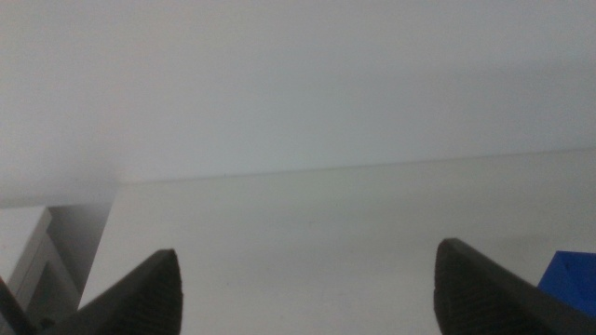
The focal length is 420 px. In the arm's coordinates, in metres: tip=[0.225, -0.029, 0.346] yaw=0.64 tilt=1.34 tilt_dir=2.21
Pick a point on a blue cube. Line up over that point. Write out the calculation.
Blue cube: pixel (573, 279)
Where the gripper would land: below the picture
Offset right in the picture: about 0.238 m
Offset up in the picture: about 0.166 m
Picture right, in the arm's axes = (cos(yaw), sin(yaw)) = (cos(0.64), sin(0.64)) = (0.802, 0.597)
Picture up, in the arm's axes = (-sin(yaw), cos(yaw)) = (-0.597, 0.802)
Move = offset right * picture right + offset up * picture up = 0.238 * (0.802, 0.597) + 0.166 * (-0.597, 0.802) = (0.092, 0.275) m
New position = tip + move = (0.225, -0.029) + (0.092, 0.275) = (0.317, 0.246) m
Length of the move = sqrt(0.092^2 + 0.275^2) = 0.290 m
Lined up before the move (within 0.02 m)? 0.290 >= 0.02, so no
